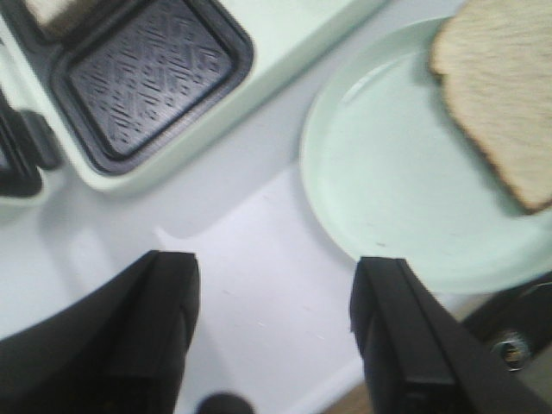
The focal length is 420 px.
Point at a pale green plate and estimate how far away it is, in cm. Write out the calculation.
Pixel: (399, 185)
Endpoints: (349, 64), (478, 292)
Size in the image = sqrt((478 - 349)^2 + (292 - 64)^2) = 262 px
Physical size: about 17.0 cm
Distance = focal length * physical size / size in the image = 420 * 17.0 / 262 = 27.3 cm
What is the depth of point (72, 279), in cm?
33.9
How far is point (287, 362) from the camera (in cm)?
28.4
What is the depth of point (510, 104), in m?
0.268
